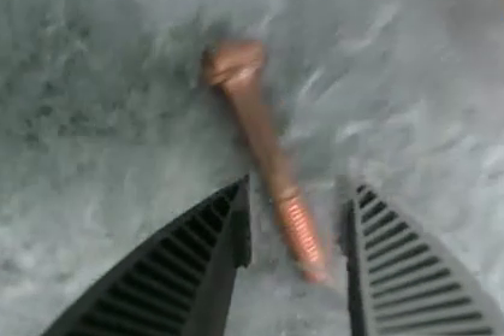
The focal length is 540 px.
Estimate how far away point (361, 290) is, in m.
0.09
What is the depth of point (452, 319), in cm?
8.4
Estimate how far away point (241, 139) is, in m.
0.15
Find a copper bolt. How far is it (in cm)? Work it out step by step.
Position in the image: (260, 145)
Edge pixels: (226, 40), (292, 255)
Apparent span = sqrt((292 - 226)^2 + (255 - 40)^2) = 225 px
Physical span ≈ 6.4 cm
Depth = focal length * physical span / apparent span = 540 * 6.4 / 225 = 15.4 cm
